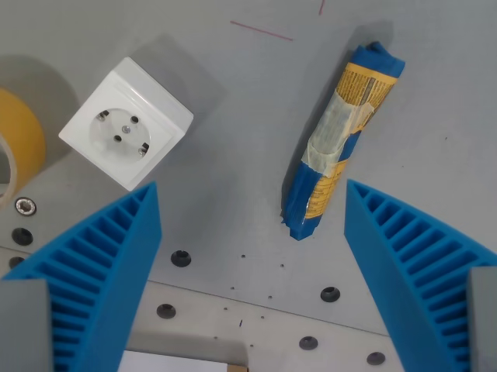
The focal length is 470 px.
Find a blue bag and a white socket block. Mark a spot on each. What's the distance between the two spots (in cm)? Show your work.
Blue bag: pixel (340, 142), depth: about 32.9 cm
White socket block: pixel (126, 123), depth: about 32.2 cm
Offset across the image: about 14.8 cm
Depth offset = 32.9 - 32.2 = 0.7 cm
Total distance = sqrt(offset across the image^2 + depth offset^2) = sqrt(14.8^2 + 0.7^2) = 14.8 cm
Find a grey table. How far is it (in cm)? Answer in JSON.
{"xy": [256, 115], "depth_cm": 35.5}
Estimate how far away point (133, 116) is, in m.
0.319
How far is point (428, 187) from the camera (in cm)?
38.2
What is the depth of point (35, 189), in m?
0.383
